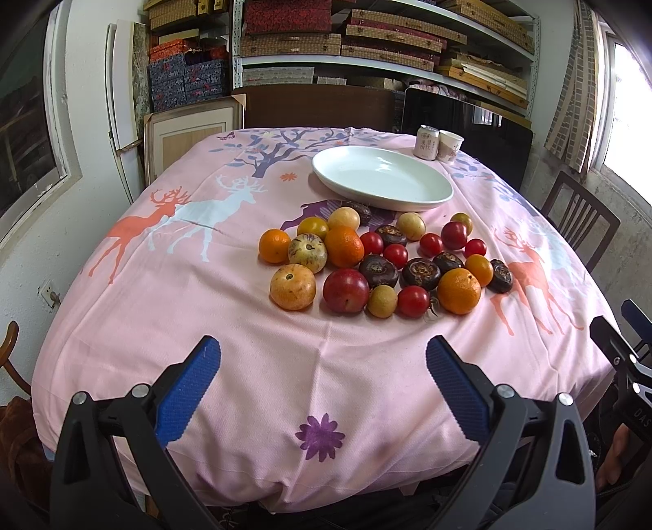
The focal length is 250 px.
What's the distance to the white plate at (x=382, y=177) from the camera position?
about 45.2 cm

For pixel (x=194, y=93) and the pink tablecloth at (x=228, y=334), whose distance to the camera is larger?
pixel (x=194, y=93)

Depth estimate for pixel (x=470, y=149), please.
about 119.2 cm

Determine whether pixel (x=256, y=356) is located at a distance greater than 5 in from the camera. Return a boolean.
true

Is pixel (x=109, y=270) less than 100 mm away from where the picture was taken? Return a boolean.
false

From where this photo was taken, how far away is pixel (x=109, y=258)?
about 24.6 cm

